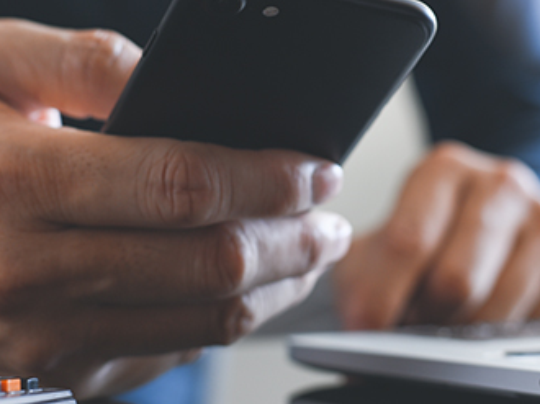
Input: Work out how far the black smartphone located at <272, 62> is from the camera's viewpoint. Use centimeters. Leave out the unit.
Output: 29.0
